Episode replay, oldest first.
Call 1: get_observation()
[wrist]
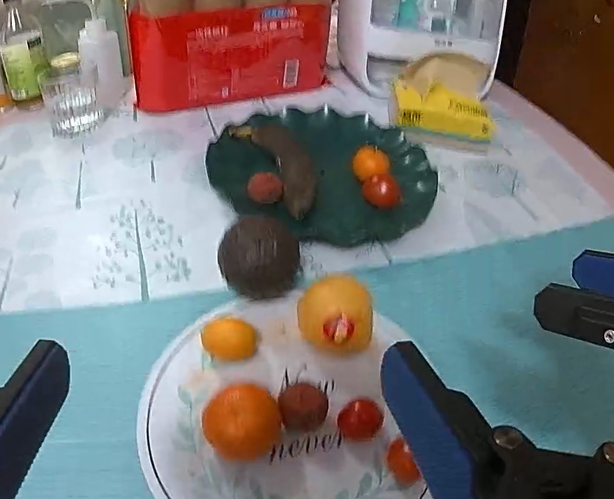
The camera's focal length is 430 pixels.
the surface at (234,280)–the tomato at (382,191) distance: 179 mm
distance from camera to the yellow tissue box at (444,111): 507 mm
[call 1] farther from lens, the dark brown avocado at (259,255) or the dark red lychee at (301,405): The dark brown avocado
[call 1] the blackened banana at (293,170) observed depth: 402 mm
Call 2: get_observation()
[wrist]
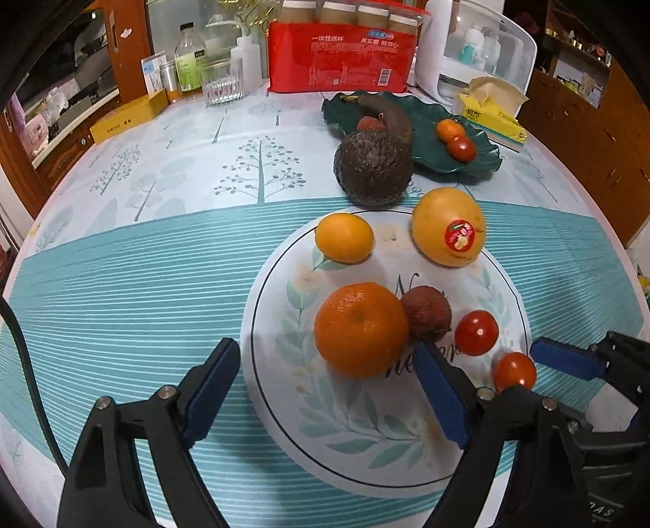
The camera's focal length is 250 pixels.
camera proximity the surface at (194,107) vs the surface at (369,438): The surface at (369,438)
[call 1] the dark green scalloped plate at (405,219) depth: 387 mm
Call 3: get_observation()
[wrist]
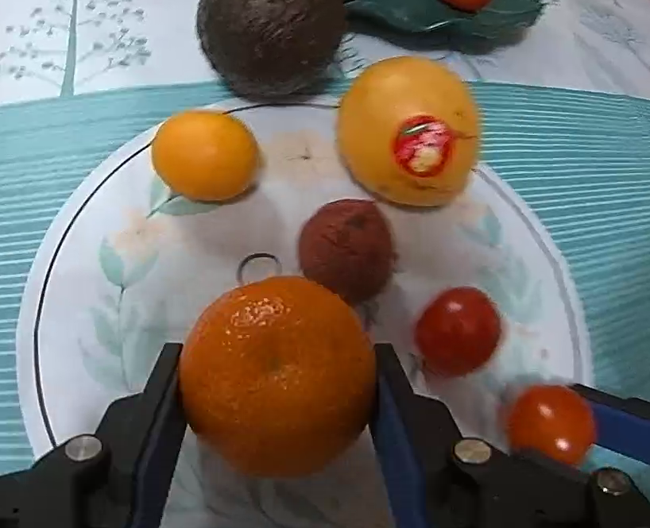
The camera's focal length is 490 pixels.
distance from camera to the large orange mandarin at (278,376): 95 mm
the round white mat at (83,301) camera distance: 142 mm
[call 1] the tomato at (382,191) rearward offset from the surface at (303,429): 158 mm
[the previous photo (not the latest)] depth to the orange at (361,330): 104 mm
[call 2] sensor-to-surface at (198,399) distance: 69 mm
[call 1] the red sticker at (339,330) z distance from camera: 271 mm
